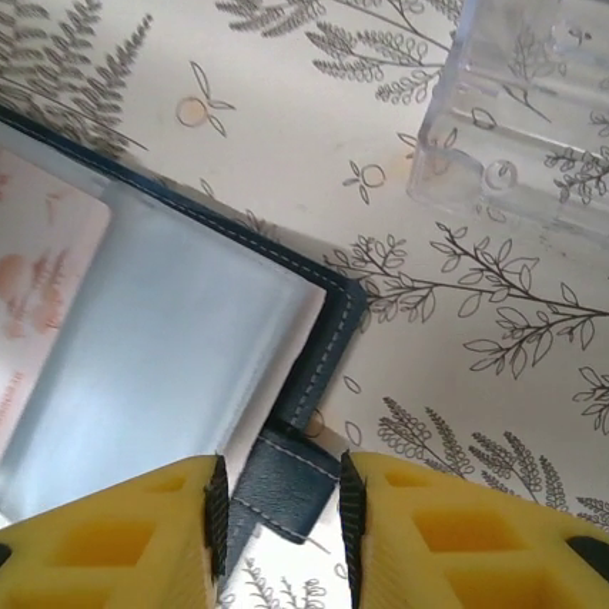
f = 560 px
What move in the plane normal to the approach direction makes the tool tip face the pink card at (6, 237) head-on? Reply in plain English.
Answer:
Just 7.3 cm left and 1.6 cm up.
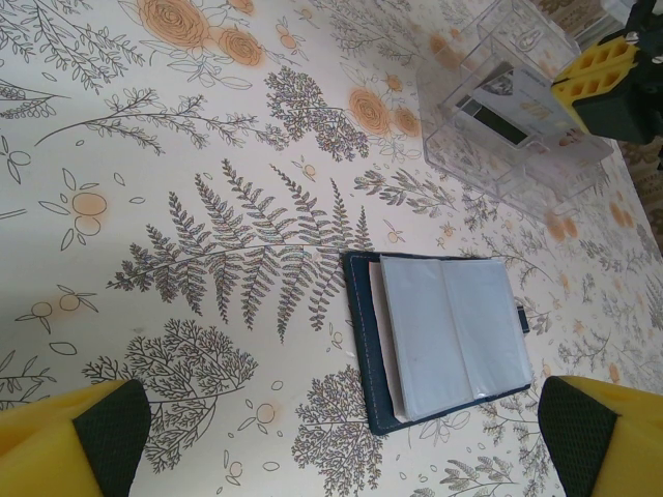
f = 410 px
What move in the plane normal to the approach direction makes the tool tip face the navy wallet head-on? Reply in plain English.
Answer:
Just 2.4 cm right and 10.8 cm down.
